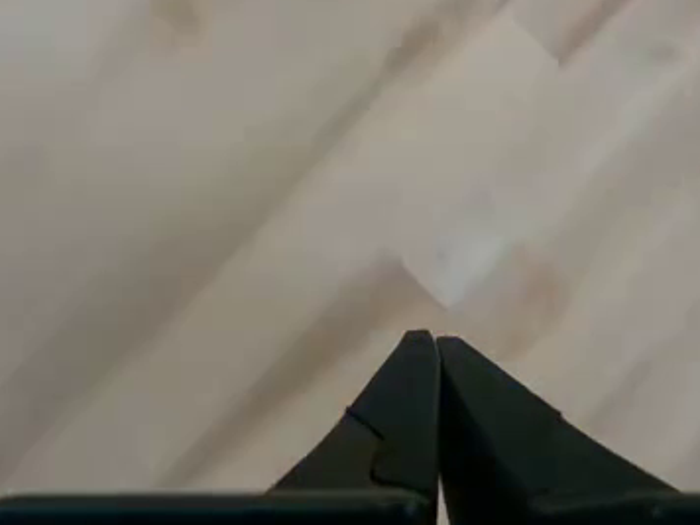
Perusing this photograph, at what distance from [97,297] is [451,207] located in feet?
0.57

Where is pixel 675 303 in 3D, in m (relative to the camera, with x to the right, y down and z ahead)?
(0.162, 0.021, 0.311)

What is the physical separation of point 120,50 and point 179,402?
0.17 metres

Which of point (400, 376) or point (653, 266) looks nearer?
point (400, 376)

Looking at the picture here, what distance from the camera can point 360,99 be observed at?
31.2 cm

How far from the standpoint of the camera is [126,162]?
0.31 meters

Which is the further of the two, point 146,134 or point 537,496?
point 146,134

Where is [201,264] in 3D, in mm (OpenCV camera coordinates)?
(-71, 1, 308)

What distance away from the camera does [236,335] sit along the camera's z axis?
1.010 ft

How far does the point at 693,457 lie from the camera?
0.31m

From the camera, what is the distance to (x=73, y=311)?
0.31m

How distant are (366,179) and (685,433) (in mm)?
201

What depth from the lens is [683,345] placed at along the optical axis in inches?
12.22

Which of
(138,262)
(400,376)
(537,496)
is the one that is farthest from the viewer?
(138,262)

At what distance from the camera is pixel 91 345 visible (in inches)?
12.08

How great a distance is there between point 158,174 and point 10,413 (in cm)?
13.2

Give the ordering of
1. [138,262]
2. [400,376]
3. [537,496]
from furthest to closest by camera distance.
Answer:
[138,262] > [400,376] > [537,496]

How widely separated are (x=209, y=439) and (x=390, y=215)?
0.14 metres

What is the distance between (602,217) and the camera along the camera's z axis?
1.024 ft

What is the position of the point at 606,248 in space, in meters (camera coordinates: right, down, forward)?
(0.128, -0.007, 0.312)

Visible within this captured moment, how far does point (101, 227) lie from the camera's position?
308mm

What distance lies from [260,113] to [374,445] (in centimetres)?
26.4

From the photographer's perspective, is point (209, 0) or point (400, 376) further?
point (209, 0)
